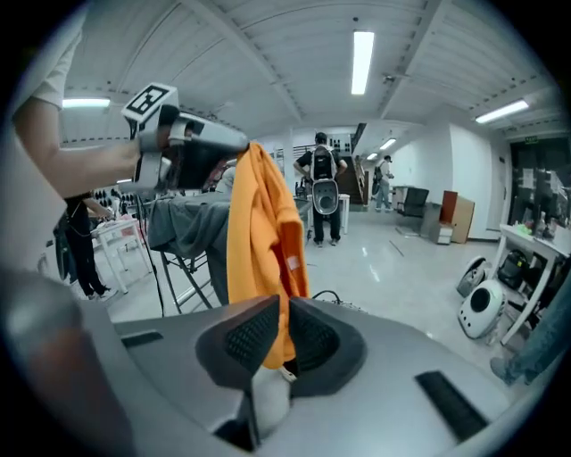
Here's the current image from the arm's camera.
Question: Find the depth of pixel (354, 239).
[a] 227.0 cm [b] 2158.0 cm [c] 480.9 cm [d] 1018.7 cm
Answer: a

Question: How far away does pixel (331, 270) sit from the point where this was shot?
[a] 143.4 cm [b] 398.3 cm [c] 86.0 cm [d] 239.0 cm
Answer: a

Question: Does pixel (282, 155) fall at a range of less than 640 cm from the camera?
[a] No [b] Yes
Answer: b

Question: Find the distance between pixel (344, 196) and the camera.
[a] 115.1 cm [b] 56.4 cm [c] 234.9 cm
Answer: c

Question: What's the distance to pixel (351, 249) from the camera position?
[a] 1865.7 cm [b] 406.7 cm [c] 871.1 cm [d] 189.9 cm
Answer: d

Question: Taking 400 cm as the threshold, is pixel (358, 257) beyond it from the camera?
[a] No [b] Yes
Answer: a

